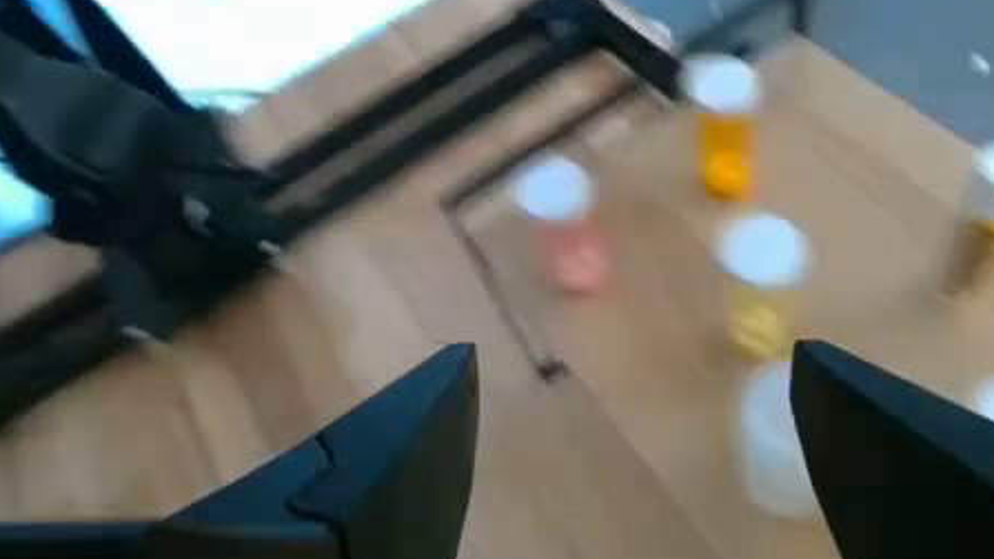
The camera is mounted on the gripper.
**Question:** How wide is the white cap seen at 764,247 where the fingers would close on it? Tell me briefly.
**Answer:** In reality, the white cap seen at 764,247 is 2.8 centimetres wide.

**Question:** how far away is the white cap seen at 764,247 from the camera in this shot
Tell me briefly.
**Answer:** Measured from the camera, the white cap seen at 764,247 is 22.8 centimetres away.

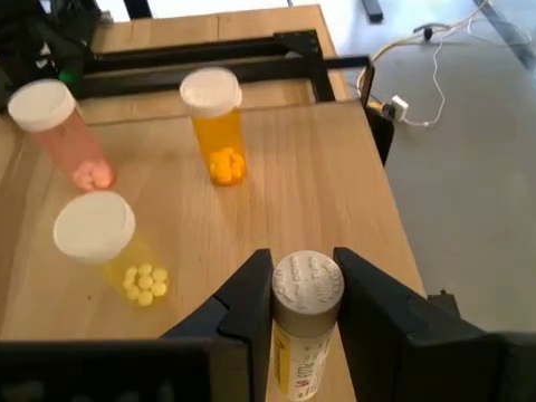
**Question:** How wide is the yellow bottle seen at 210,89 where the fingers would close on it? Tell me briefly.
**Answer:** In reality, the yellow bottle seen at 210,89 is 2.3 centimetres wide.

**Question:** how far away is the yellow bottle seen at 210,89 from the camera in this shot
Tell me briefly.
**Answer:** Measured from the camera, the yellow bottle seen at 210,89 is 15.9 centimetres away.

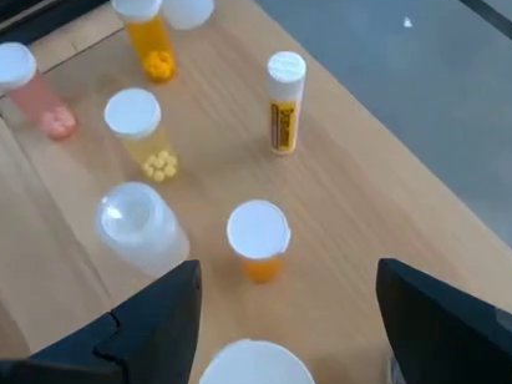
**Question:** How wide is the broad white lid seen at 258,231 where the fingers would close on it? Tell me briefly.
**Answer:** In reality, the broad white lid seen at 258,231 is 2.6 centimetres wide.

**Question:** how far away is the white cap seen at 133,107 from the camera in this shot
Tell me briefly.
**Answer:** Measured from the camera, the white cap seen at 133,107 is 19.6 centimetres away.

